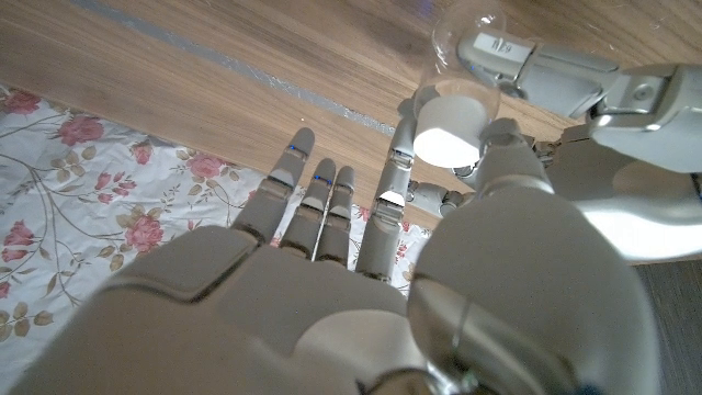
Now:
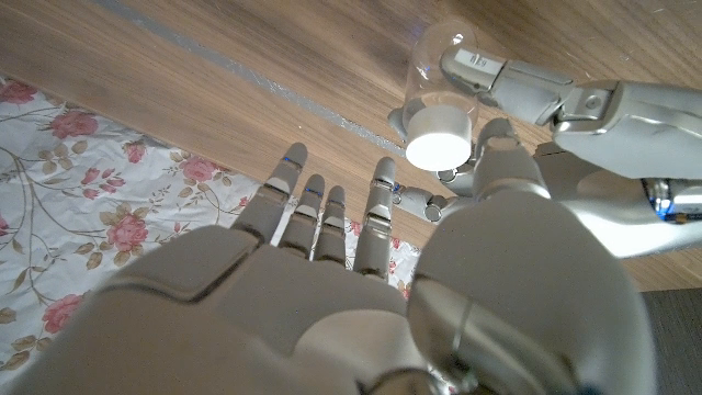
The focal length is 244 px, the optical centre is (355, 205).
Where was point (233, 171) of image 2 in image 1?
[239, 166]
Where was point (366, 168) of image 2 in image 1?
[374, 156]
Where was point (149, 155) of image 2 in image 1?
[156, 155]
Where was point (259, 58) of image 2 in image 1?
[255, 53]
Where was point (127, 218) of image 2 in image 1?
[142, 220]
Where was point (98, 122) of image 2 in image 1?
[103, 126]
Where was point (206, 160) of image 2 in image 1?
[212, 156]
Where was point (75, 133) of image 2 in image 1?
[82, 139]
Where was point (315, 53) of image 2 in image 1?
[313, 43]
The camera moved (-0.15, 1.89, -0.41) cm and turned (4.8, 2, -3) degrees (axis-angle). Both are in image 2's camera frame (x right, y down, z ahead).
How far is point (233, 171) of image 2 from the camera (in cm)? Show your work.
Same point in image 1: (239, 166)
Lens distortion: small
With the camera's turn undone = (239, 166) rotated by (-4.8, -2, 3) degrees = (231, 180)
Shift in y = 180 − 171 = 9 px, too small to triangulate
Depth ≈ 52.0 cm
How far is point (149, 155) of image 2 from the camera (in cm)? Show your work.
Same point in image 1: (156, 155)
Lens distortion: small
With the camera's turn undone = (156, 155) rotated by (-4.8, -2, 3) degrees = (147, 164)
Shift in y = 164 − 155 = 9 px, too small to triangulate
Depth ≈ 46.9 cm
